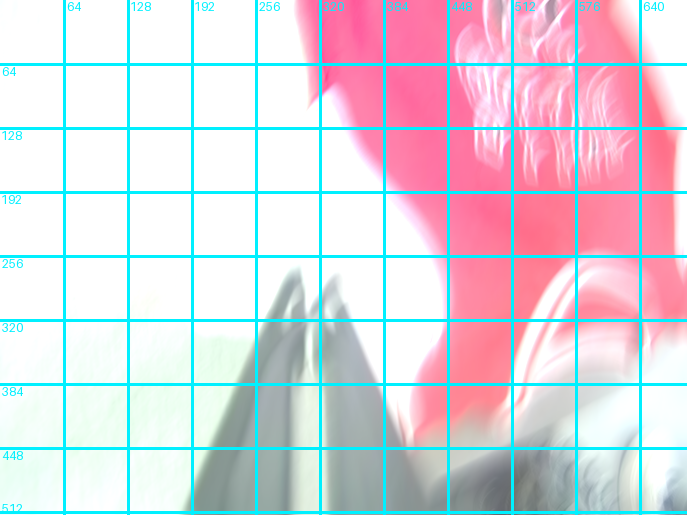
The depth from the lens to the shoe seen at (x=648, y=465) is 65 centimeters.
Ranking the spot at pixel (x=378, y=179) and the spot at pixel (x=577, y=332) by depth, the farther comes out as the spot at pixel (x=577, y=332).
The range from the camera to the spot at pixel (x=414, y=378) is 16 centimeters.
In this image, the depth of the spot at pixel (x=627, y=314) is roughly 24 centimeters.
